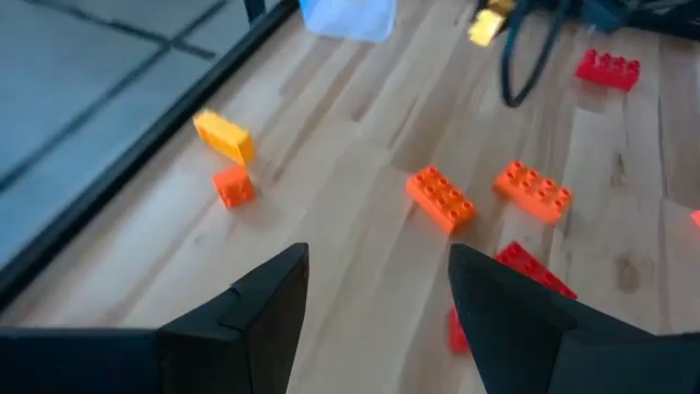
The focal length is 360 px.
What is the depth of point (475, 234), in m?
0.331
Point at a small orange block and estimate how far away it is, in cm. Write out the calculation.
Position in the image: (439, 197)
Edge pixels: (415, 174), (464, 223)
Span in pixels = sqrt((464 - 415)**2 + (223 - 174)**2) = 69 px
True span ~ 6.5 cm
Depth = focal length * true span / span in pixels = 360 * 6.5 / 69 = 33.9 cm
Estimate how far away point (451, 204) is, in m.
0.326
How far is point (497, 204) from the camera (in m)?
0.349
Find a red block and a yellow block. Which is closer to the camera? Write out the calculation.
Red block: at (606, 70), depth ~ 42.8 cm
Yellow block: at (222, 135), depth ~ 36.1 cm
Comparison: 36.1 < 42.8
Answer: yellow block
